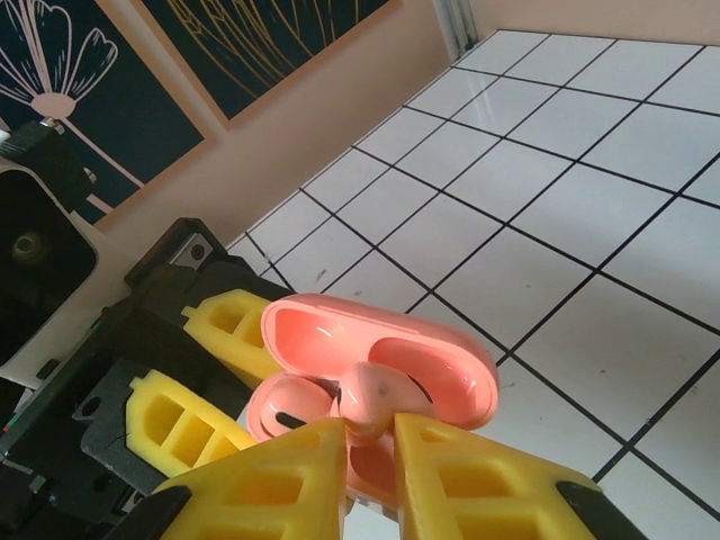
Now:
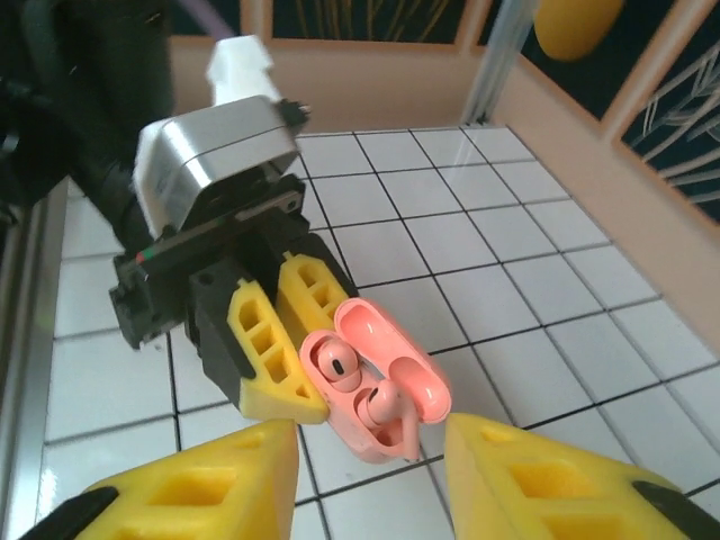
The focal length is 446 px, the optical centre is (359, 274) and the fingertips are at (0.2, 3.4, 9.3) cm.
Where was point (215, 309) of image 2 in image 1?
[108, 440]
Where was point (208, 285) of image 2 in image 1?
[95, 412]
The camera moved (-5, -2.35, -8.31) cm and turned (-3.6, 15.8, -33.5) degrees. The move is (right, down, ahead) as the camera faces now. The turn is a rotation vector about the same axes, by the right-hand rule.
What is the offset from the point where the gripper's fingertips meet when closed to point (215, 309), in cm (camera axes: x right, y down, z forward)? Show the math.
In image 1: (108, 440)
Lens distortion: small
With the camera's turn undone = (108, 440) rotated by (3.6, -15.8, 33.5) degrees = (-140, 203)
Disparity in x = -140 - 215 = -355 px
Pixels from centre = -140 - 359 = -499 px
Depth = (focal length * move right - pixels from centre * move ahead) / disparity = (446 * (-5) - (-499) * (-8.31)) / (-355) = (-2230 - 4146.69) / (-355) = -6376.69 / (-355) = 18.0 cm
Right of the camera = (x - centre x) * depth / focal length = (215 - 359) * 18.0 / 446 = -5.8 cm
Down from the camera = (y - centre y) * depth / focal length = (309 - 274) * 18.0 / 446 = 1.4 cm
From the fingertips = (right, down, depth) - fingertips = (-5.8, 1.4, 18.0) - (0.2, 3.4, 9.3) = (-6.0, -2.0, 8.7) cm
Between the fingers? no
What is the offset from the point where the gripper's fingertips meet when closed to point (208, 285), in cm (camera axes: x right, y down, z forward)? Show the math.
In image 1: (95, 412)
Lens distortion: small
With the camera's turn undone = (95, 412) rotated by (3.6, -15.8, 33.5) degrees = (-137, 164)
Disparity in x = -137 - 208 = -345 px
Pixels from centre = -137 - 359 = -496 px
Depth = (focal length * move right - pixels from centre * move ahead) / disparity = (446 * (-5) - (-496) * (-8.31)) / (-345) = (-2230 - 4121.76) / (-345) = -6351.76 / (-345) = 18.4 cm
Right of the camera = (x - centre x) * depth / focal length = (208 - 359) * 18.4 / 446 = -6.2 cm
Down from the camera = (y - centre y) * depth / focal length = (285 - 274) * 18.4 / 446 = 0.5 cm
From the fingertips = (right, down, depth) - fingertips = (-6.2, 0.5, 18.4) - (0.2, 3.4, 9.3) = (-6.4, -2.9, 9.1) cm
Between the fingers? no
